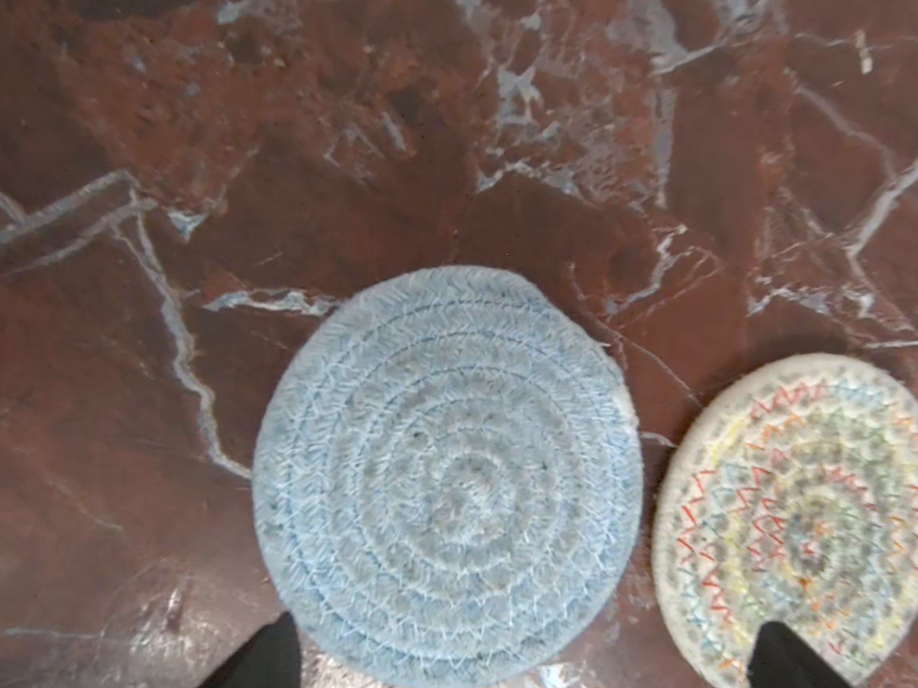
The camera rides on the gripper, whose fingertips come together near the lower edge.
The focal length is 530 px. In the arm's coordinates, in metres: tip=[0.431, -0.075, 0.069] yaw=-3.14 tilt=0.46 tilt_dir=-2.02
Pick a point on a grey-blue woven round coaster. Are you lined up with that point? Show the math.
Grey-blue woven round coaster: at (445, 477)
Going straight down, the gripper lands at: (477, 538)
Offset right in the image ≈ -0.008 m
Offset up in the image ≈ 0.016 m
Image right, in the arm's axes = (cos(yaw), sin(yaw)) = (cos(-3.14), sin(-3.14)) = (-1.000, -0.002)
Image up, in the arm's axes = (-sin(yaw), cos(yaw)) = (0.002, -1.000)
Move = offset right × image right + offset up × image up = -0.008 × (-1.000, -0.002) + 0.016 × (0.002, -1.000) = (0.008, -0.016) m
New position = tip + move = (0.431, -0.075) + (0.008, -0.016) = (0.439, -0.091) m
Distance to move = √(0.008² + (-0.016)²) = 0.018 m
Lined up (within 0.02 m)? 0.018 < 0.02, so yes
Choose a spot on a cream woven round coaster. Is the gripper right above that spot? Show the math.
Cream woven round coaster: at (797, 527)
Going straight down, the gripper lands at: (477, 538)
Offset right in the image ≈ 0.101 m
Offset up in the image ≈ -0.005 m (measured parallel to the ground, though from here the point appears above the landing spot)
Image right, in the arm's axes = (cos(yaw), sin(yaw)) = (cos(-3.14), sin(-3.14)) = (-1.000, -0.002)
Image up, in the arm's axes = (-sin(yaw), cos(yaw)) = (0.002, -1.000)
Move = offset right × image right + offset up × image up = 0.101 × (-1.000, -0.002) + (-0.005) × (0.002, -1.000) = (-0.101, 0.005) m
New position = tip + move = (0.431, -0.075) + (-0.101, 0.005) = (0.330, -0.070) m
Distance to move = √((-0.101)² + 0.005²) = 0.101 m
Lined up (within 0.02 m)? 0.101 ≥ 0.02, so no
